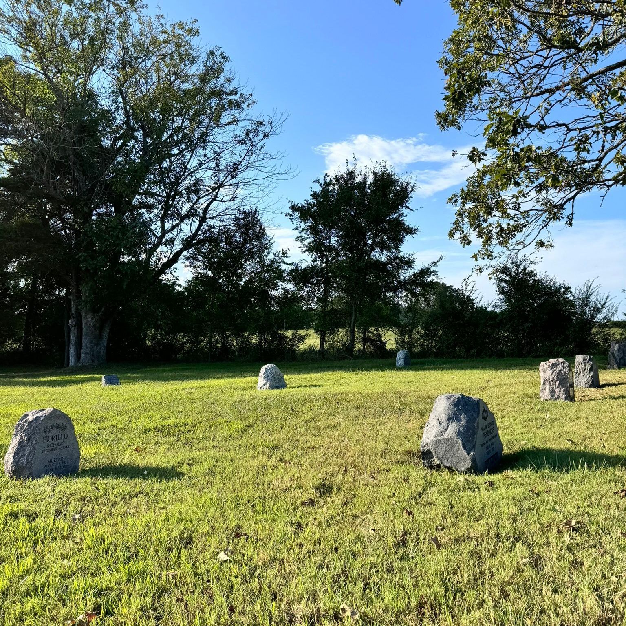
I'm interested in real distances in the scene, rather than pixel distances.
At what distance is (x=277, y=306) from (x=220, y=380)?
11.7 metres

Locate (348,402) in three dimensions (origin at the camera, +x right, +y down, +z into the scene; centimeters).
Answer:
(85, 213, 1067)

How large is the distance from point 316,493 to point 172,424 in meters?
4.61

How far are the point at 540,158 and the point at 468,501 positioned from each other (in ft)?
19.8

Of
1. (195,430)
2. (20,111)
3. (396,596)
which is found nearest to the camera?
(396,596)

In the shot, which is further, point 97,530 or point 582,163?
point 582,163

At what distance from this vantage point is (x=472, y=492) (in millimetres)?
5016

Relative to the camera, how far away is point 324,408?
9.98 meters

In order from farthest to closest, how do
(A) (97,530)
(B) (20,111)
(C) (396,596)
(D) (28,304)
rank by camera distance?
(D) (28,304), (B) (20,111), (A) (97,530), (C) (396,596)

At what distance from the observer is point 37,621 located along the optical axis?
3.05 meters

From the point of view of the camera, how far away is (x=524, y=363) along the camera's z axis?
19.0m

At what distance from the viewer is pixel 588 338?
22.5m

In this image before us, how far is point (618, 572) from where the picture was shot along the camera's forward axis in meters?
3.48

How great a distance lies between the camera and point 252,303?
2664cm

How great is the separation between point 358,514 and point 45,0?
92.9 ft

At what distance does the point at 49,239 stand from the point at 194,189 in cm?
808

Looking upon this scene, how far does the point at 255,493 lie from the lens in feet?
16.6

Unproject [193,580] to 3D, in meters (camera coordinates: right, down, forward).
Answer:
(-0.92, 2.06, 3.46)

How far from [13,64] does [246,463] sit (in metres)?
25.4

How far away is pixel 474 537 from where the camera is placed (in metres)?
4.02

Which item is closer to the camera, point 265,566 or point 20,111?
point 265,566

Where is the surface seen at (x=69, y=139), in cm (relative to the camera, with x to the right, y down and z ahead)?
(-1148, -818, 2119)

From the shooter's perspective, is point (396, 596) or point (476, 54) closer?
point (396, 596)
